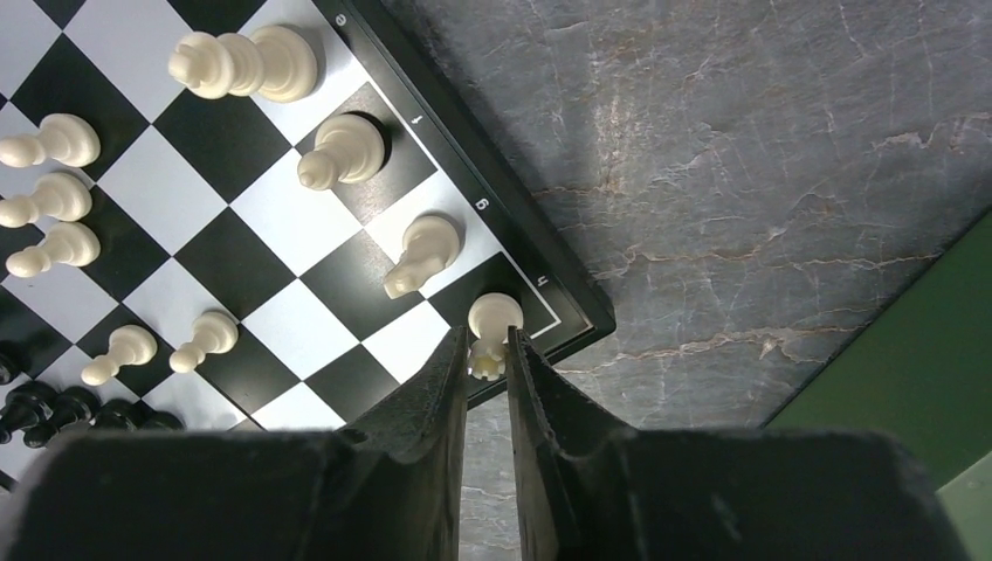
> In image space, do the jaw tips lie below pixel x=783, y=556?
no
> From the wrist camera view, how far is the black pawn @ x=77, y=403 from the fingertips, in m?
0.175 metres
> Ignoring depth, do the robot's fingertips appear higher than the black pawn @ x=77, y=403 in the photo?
yes
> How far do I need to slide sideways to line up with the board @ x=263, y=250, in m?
left 0.075 metres
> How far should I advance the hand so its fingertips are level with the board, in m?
0.034 metres
